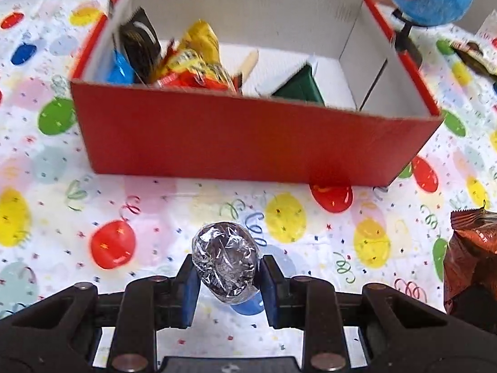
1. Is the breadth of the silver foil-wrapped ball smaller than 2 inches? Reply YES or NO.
YES
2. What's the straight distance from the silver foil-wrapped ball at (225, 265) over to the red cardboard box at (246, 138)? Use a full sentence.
The estimated distance from the red cardboard box to the silver foil-wrapped ball is 4.9 inches.
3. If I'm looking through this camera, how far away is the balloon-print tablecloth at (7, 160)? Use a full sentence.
The distance from the camera to the balloon-print tablecloth is 10.6 inches.
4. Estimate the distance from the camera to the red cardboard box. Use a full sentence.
The camera is separated from the red cardboard box by 9.4 inches.
